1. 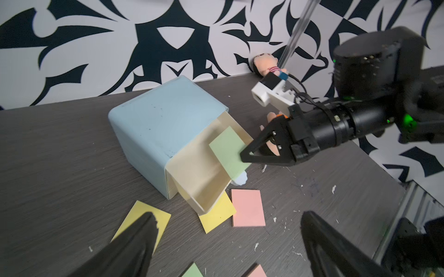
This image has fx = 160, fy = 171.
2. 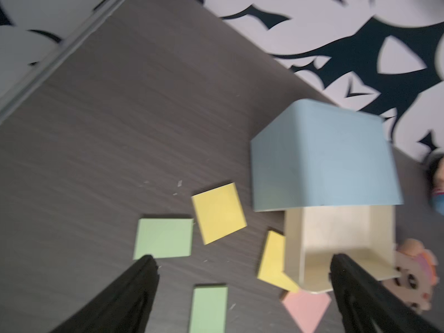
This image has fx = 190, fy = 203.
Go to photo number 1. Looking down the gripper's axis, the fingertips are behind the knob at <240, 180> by 142 millimeters.
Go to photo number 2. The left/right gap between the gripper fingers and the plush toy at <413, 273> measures 323 millimeters right.
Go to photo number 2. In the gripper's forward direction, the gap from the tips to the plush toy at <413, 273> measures 157 millimeters.
